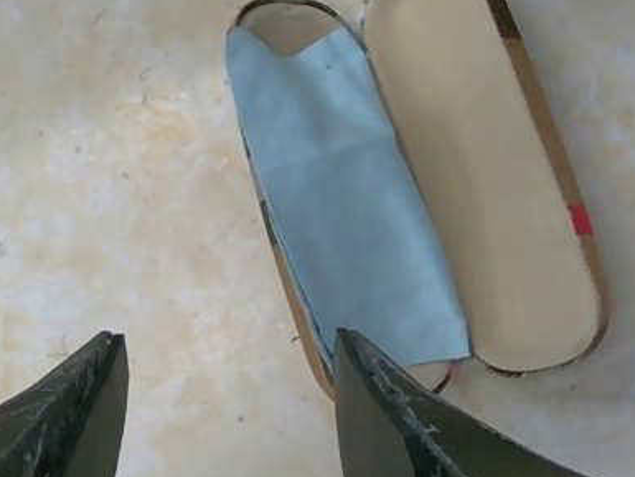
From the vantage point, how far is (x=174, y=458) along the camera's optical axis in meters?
0.297

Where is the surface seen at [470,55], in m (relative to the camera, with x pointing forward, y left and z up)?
(0.261, -0.054, 0.065)

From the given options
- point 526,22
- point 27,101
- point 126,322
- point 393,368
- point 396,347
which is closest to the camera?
point 393,368

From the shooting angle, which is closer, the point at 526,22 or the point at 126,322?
the point at 526,22

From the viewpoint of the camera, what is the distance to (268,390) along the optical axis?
292 millimetres

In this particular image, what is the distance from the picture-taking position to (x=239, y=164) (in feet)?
1.003

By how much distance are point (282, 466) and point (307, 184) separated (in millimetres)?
118

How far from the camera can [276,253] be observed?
247 mm

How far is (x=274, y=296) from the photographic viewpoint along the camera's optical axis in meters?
0.296

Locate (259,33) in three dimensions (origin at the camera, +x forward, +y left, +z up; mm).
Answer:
(270, 22, 77)

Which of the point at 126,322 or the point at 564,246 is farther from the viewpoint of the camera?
the point at 126,322

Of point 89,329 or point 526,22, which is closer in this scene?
point 526,22

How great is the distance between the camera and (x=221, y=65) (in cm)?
31.3

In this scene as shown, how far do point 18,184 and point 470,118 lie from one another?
20.7 cm

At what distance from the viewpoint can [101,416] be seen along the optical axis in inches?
4.60

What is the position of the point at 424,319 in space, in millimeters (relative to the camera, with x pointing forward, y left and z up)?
(264, -38, -29)

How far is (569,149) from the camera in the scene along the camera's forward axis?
279 mm

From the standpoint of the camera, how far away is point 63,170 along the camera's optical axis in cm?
32.4

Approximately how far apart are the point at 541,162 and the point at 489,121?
0.120ft

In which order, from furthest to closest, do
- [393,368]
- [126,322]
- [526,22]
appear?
[126,322] → [526,22] → [393,368]

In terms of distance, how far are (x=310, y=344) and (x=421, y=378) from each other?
0.171 feet

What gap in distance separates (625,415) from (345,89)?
156mm

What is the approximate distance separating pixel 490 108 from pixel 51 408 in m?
0.204
